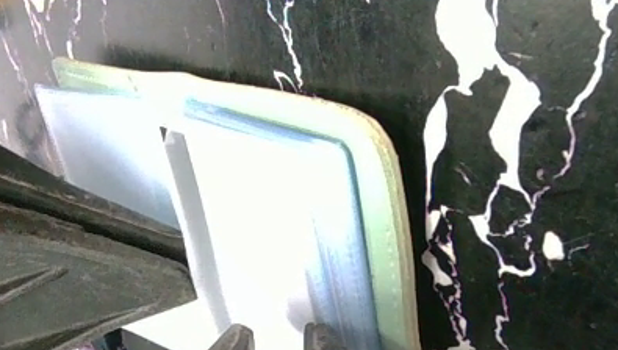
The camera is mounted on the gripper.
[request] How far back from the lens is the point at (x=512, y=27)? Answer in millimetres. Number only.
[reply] 97
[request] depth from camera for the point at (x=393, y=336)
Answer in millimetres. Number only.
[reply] 132
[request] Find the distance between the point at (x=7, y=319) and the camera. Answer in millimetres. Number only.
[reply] 186
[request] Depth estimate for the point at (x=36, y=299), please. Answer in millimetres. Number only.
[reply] 183
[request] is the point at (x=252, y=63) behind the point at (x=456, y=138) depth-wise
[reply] Yes.
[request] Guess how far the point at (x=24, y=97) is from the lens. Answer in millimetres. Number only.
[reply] 320
